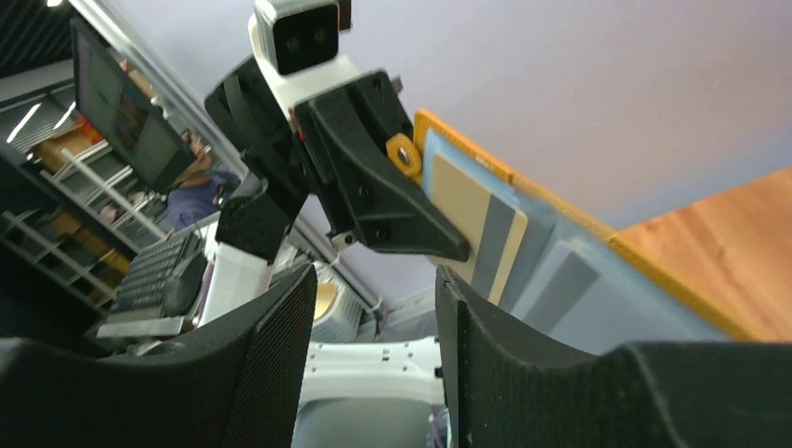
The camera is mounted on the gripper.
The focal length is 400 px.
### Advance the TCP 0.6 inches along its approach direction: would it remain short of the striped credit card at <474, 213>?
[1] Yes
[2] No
[1]

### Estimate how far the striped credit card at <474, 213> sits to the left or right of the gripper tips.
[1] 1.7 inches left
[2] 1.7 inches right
[2]

